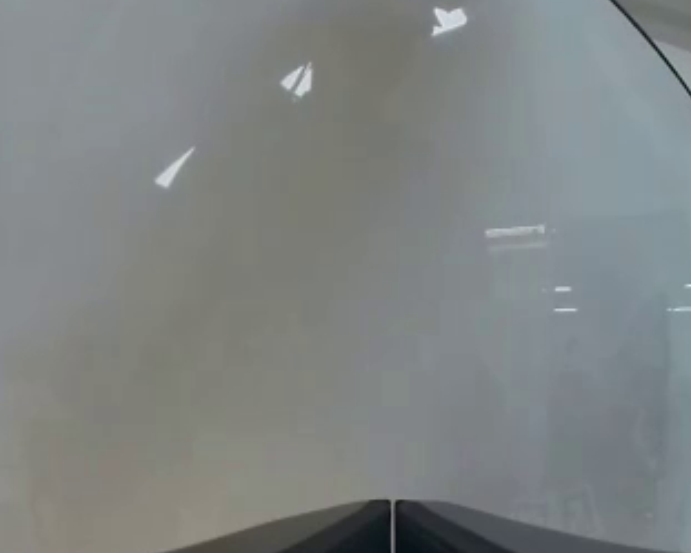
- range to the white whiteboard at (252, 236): 13 centimetres
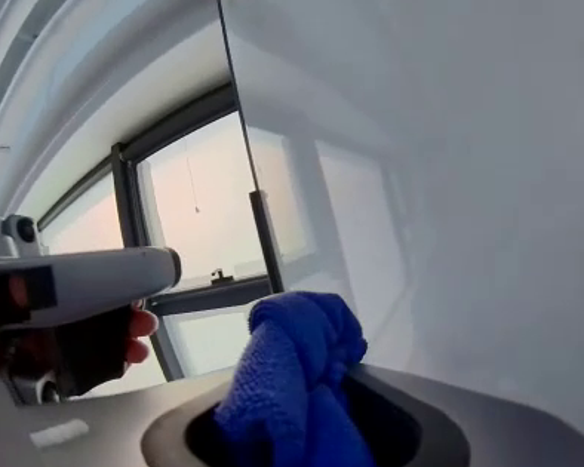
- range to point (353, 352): 9 centimetres
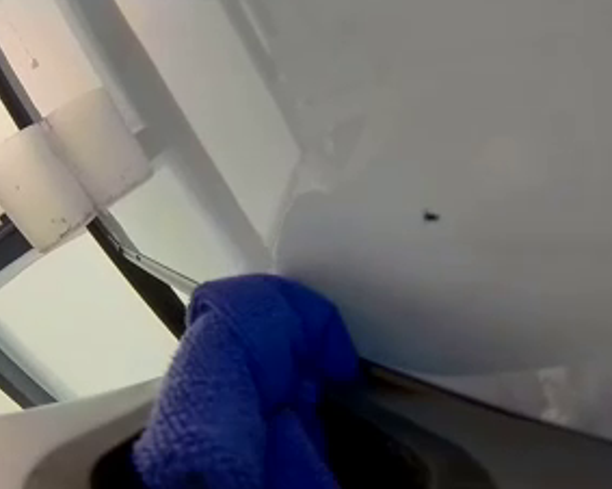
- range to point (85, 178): 23 centimetres
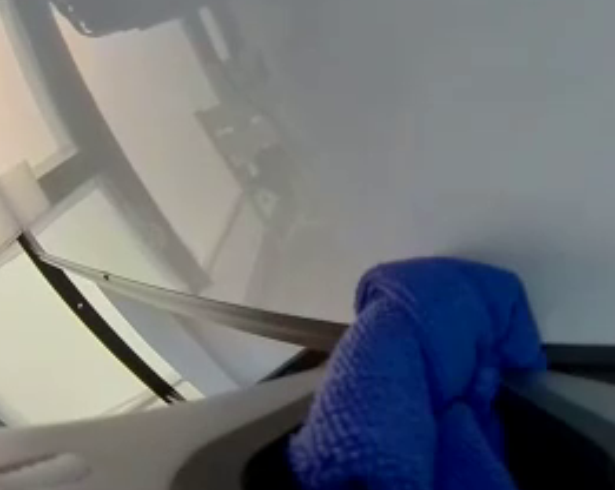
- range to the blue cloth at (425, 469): 6 centimetres
